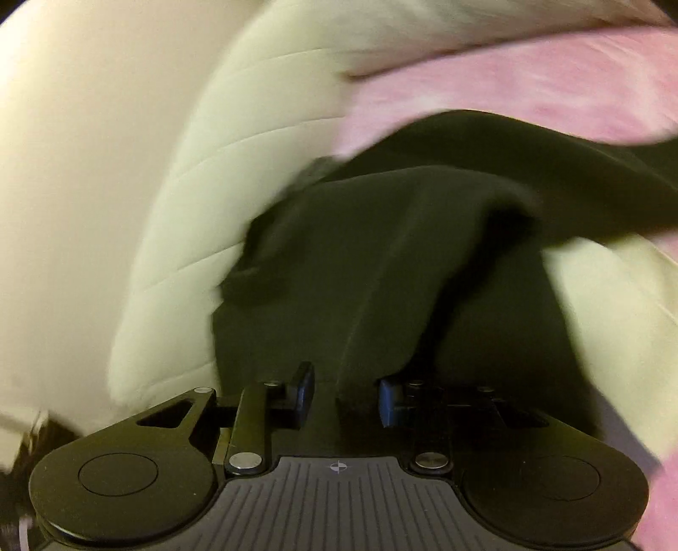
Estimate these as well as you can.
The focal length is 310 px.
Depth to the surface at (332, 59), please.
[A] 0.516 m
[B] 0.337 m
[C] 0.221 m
[A]
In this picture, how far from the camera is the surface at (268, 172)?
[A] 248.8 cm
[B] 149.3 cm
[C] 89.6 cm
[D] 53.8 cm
[D]
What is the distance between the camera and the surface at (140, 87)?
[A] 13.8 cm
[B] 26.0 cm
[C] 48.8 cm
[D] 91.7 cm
[C]
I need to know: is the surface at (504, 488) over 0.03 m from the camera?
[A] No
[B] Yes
[B]
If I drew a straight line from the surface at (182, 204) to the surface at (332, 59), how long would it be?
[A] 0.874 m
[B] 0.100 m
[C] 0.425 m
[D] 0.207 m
[C]
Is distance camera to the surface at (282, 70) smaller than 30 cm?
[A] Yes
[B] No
[B]
